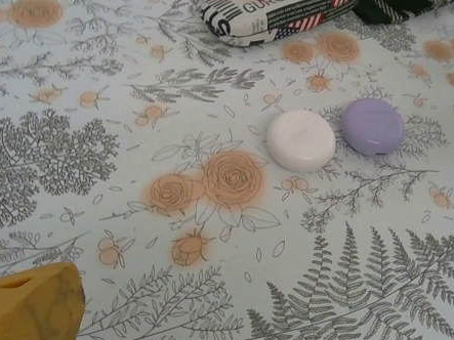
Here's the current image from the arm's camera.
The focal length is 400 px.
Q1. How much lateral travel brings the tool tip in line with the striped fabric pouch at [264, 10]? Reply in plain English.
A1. That's 0.9 centimetres to the left.

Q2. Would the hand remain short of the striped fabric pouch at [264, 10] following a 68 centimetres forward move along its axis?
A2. No.

